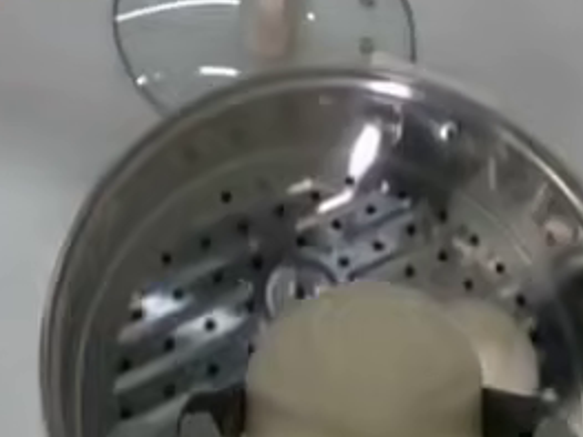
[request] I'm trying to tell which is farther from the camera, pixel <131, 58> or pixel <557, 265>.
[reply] pixel <131, 58>
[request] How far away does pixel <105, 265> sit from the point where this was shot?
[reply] Looks like 38.7 centimeters.
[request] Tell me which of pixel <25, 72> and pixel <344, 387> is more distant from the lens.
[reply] Pixel <25, 72> is further away.
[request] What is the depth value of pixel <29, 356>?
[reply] That's 52.6 centimeters.
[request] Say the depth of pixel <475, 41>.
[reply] About 71.6 centimeters from the camera.
